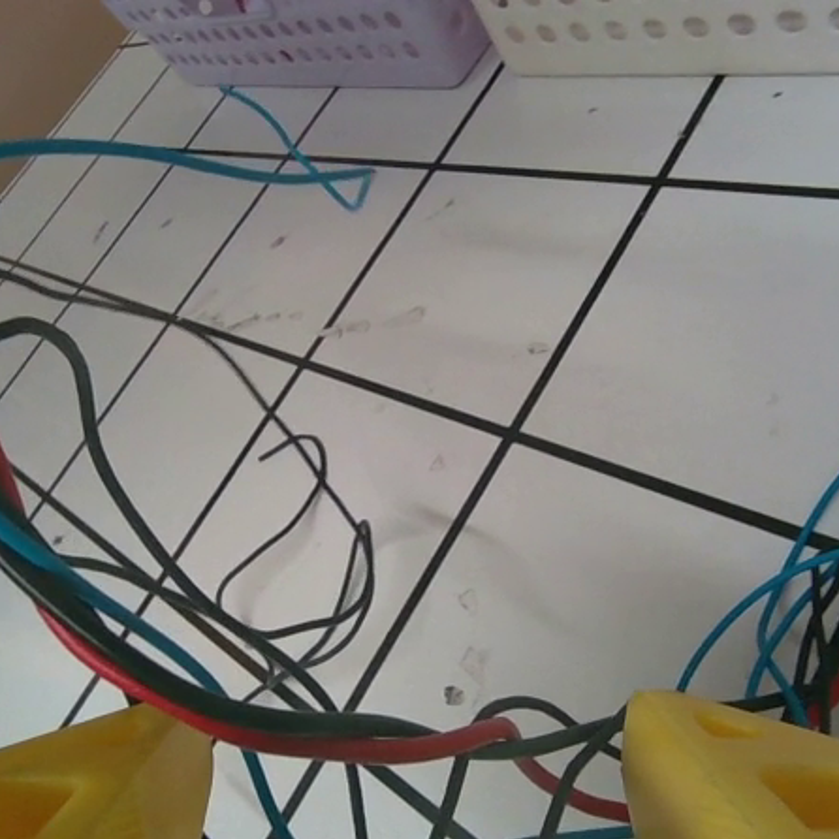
Prompt: Someone wants to drag the white perforated plastic basket near (540, 36) to the lilac basket near (219, 42). Do they drag it right or left in the picture?
Response: left

Prompt: Would the fingertips go beyond being level with the white perforated plastic basket near (540, 36) if the gripper moved 10 centimetres the way it points? True or false?
Response: False.

Prompt: In which vertical direction, as seen in the image, should the gripper move to get closer to the lilac basket near (219, 42)?
Response: up

Prompt: do the fingertips undershoot the lilac basket near (219, 42) when the gripper goes 60 centimetres forward? True or false?
Response: False.

